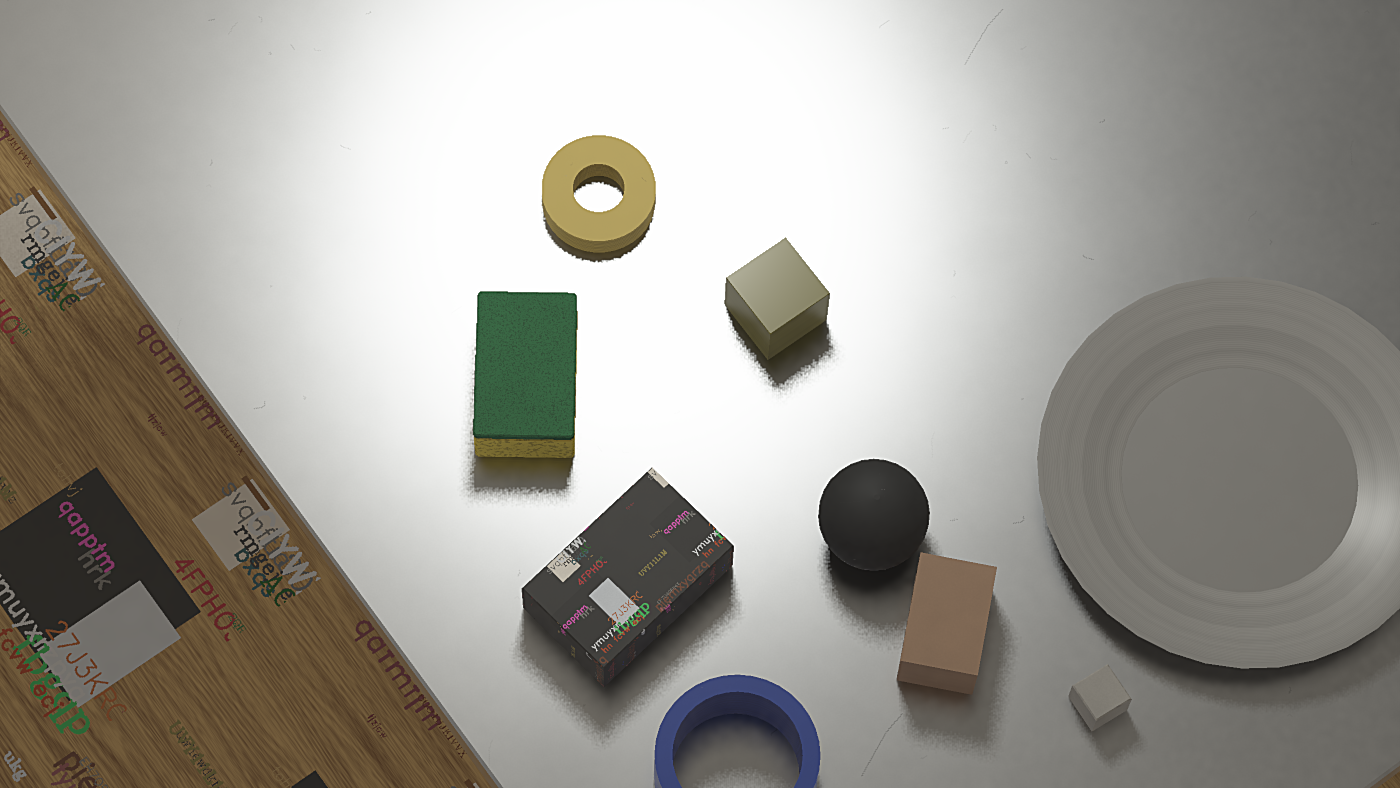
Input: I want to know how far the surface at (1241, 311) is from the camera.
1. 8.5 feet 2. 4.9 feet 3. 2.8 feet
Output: 1
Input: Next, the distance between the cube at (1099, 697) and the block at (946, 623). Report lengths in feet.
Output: 0.3 feet
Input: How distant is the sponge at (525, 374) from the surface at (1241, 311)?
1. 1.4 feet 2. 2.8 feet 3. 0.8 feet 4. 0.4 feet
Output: 1
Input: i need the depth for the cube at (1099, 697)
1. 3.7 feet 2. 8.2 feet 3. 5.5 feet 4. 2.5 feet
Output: 2
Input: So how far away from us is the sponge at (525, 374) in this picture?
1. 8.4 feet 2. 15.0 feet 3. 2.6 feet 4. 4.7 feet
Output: 1
